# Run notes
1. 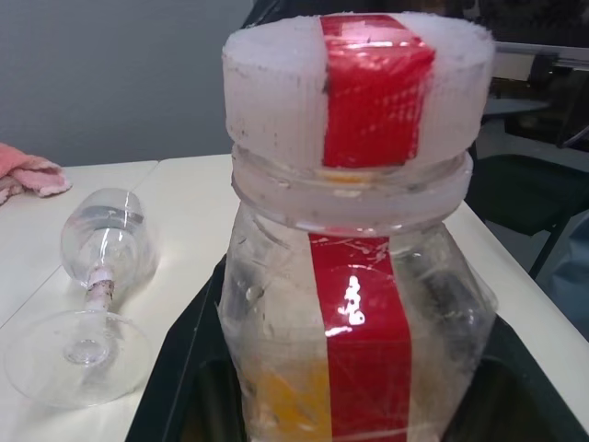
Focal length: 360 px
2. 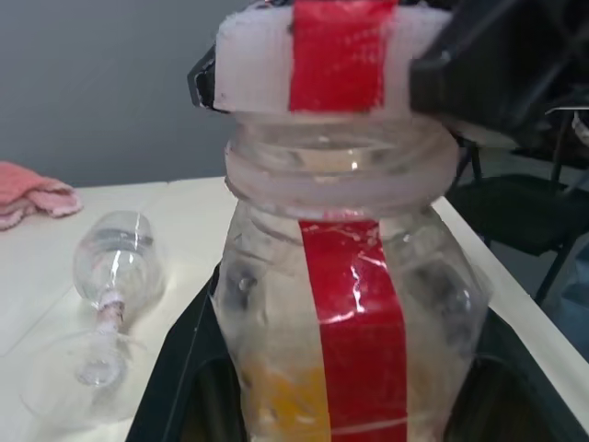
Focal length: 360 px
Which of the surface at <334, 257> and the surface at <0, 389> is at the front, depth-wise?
The surface at <334, 257>.
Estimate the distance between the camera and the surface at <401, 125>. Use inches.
2.3 in.
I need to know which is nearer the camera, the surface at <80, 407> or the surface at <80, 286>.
The surface at <80, 407>.
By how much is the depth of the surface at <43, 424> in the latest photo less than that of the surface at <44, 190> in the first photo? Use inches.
10.3 in.
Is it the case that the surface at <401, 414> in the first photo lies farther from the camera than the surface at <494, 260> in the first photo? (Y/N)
N.
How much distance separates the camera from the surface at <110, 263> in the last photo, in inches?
11.1 in.
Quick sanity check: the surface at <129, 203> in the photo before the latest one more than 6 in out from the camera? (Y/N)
Y.
